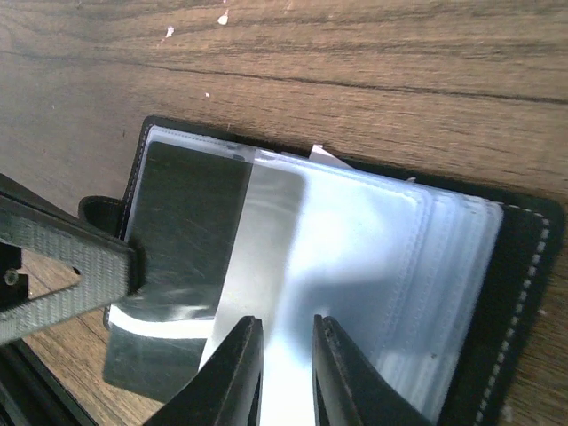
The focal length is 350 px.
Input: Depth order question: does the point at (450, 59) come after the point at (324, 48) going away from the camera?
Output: nope
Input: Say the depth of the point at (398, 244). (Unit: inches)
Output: 3
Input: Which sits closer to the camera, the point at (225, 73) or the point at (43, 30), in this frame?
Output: point at (225, 73)
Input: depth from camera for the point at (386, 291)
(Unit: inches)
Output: 3
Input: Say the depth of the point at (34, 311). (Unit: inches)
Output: 4
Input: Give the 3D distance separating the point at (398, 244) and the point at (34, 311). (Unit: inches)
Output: 4
